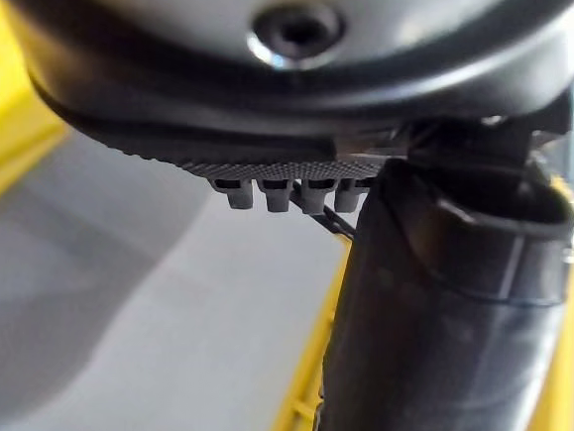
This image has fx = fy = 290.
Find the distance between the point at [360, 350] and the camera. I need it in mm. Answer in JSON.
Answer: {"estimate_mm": 61}
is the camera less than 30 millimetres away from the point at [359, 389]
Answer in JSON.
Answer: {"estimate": false}
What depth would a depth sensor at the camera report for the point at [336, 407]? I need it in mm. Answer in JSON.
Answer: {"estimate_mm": 67}
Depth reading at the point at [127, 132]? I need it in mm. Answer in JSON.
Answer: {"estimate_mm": 59}
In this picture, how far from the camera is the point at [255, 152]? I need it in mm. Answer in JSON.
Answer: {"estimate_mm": 64}
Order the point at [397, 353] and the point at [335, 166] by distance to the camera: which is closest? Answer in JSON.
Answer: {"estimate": "point at [397, 353]"}
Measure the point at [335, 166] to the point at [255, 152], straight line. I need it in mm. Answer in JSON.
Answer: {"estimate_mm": 24}
